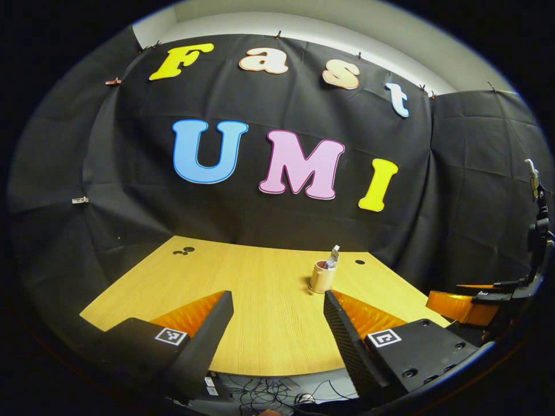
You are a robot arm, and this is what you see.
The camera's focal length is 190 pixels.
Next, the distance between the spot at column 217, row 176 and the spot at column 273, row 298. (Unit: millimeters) 582 millimeters.
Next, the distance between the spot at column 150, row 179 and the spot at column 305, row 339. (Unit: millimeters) 923 millimeters.
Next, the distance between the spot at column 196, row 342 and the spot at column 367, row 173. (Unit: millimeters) 922 millimeters.
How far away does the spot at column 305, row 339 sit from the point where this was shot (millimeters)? 346 millimeters.
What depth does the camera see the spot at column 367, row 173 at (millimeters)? 806 millimeters.
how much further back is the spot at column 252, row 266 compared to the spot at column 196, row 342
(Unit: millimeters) 661 millimeters.
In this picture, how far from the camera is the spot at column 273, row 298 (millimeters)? 527 millimeters.
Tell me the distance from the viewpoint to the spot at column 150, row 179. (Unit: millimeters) 713 millimeters.
